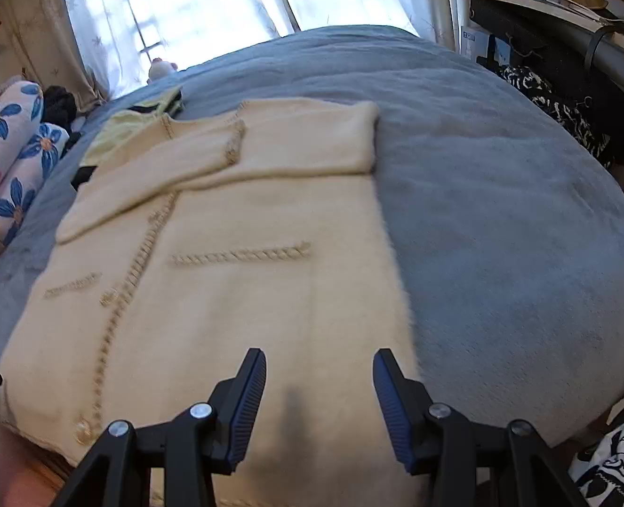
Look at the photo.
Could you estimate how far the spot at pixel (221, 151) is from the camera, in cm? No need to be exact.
That's 39 cm.
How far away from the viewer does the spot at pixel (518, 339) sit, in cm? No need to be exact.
Around 15 cm.
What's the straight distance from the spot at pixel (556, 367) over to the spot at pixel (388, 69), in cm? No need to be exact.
Just about 70 cm.
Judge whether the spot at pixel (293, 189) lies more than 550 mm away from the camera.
no
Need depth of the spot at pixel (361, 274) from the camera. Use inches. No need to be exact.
Somewhere near 9 in.
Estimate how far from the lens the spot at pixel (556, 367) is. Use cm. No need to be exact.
About 13 cm.
